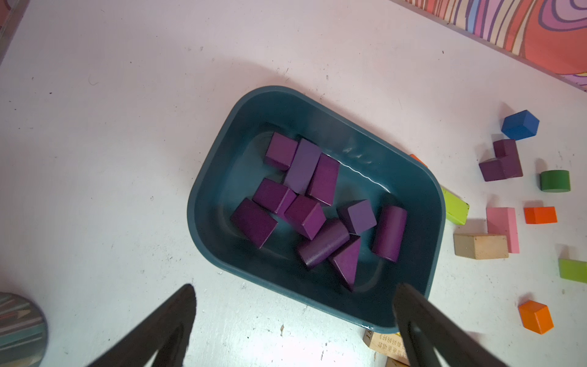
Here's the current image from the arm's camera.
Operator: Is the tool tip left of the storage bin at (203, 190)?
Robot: No.
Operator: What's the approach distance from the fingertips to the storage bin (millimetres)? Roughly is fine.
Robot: 94mm from the fingertips.
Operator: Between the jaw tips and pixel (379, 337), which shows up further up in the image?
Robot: In the image, the jaw tips appear further up.
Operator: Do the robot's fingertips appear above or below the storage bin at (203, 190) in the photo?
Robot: In the photo, the robot's fingertips are below the storage bin at (203, 190).
